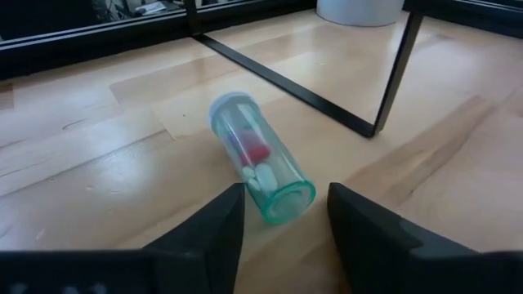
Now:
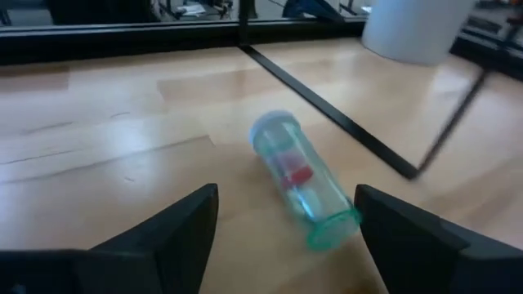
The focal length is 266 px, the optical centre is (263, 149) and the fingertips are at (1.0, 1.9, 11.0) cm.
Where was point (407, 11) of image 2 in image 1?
out of view
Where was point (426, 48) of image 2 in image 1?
[380, 8]
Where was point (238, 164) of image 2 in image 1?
[199, 152]
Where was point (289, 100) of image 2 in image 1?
[247, 82]
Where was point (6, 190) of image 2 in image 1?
out of view
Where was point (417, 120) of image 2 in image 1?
[378, 81]
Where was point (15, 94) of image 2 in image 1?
out of view
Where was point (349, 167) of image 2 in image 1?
[308, 138]
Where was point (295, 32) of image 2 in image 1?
[248, 13]
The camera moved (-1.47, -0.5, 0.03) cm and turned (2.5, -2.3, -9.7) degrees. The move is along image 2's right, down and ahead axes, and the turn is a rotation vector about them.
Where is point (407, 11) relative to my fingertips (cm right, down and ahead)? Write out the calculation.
Match in image 1: out of view, so can't triangulate
Depth ≈ 25.0 cm
Right of the camera ≈ 13.7 cm
Down from the camera ≈ -13.2 cm
From the fingertips = (right, down, depth) - fingertips = (13.7, -13.2, 25.0) - (1.0, 1.9, 11.0) = (12.7, -15.1, 14.0) cm
Between the fingers? no
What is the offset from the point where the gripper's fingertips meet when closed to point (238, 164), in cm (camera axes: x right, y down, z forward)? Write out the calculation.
Match in image 1: (199, 152)
Lens distortion: small
Without the rotation = (199, 152) rotated by (-2.5, 2.3, 9.7) degrees = (210, 154)
Disparity in x = 210 - 238 = -28 px
Pixels from centre = 210 - 263 = -53 px
Depth = (focal length · move right - pixels from centre · move ahead) / disparity = (266 · (-1.47) - (-53) · 0.03) / (-28) = (-391.02 - (-1.59)) / (-28) = -389.43 / (-28) = 13.9 cm
Right of the camera = (x - centre x) · depth / focal length = (238 - 263) · 13.9 / 266 = -1.3 cm
Down from the camera = (y - centre y) · depth / focal length = (164 - 149) · 13.9 / 266 = 0.8 cm
From the fingertips = (right, down, depth) - fingertips = (-1.3, 0.8, 13.9) - (1.0, 1.9, 11.0) = (-2.3, -1.1, 2.9) cm
Between the fingers? no
